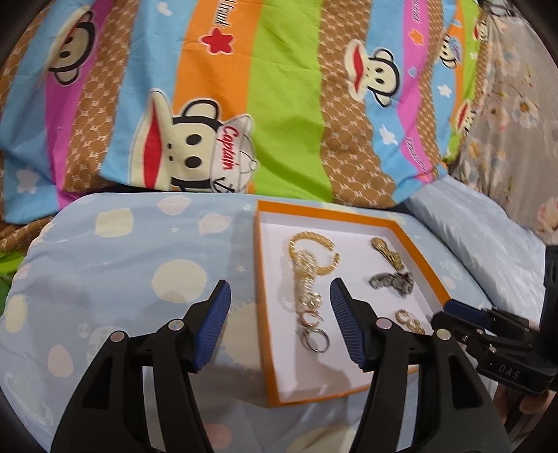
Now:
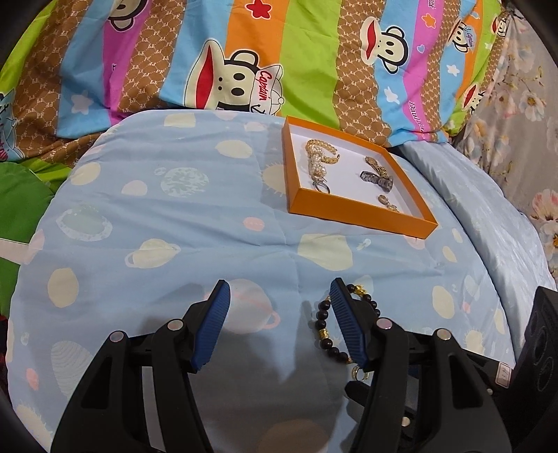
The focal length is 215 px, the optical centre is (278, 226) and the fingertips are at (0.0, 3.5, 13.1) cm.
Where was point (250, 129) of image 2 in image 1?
[207, 228]
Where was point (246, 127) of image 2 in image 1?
[201, 226]
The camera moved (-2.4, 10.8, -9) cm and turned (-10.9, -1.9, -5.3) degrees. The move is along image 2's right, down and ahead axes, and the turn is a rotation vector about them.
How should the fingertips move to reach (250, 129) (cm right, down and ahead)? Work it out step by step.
Same point in image 1: (207, 228)
Lens distortion: too large to triangulate
Depth by eye: about 31.2 cm
Right of the camera: about -4.5 cm
Down from the camera: about -15.3 cm
Offset = (right, down, depth) - fingertips = (-4.5, -15.3, 31.2) - (0.0, 3.5, 13.1) = (-4.5, -18.8, 18.1) cm
Between the fingers? no
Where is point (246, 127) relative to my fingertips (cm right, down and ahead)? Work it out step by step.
Same point in image 1: (201, 226)
Lens distortion: too large to triangulate
Depth by eye: about 31.1 cm
Right of the camera: about -5.2 cm
Down from the camera: about -15.6 cm
Offset = (right, down, depth) - fingertips = (-5.2, -15.6, 31.1) - (0.0, 3.5, 13.1) = (-5.2, -19.1, 18.0) cm
Between the fingers? no
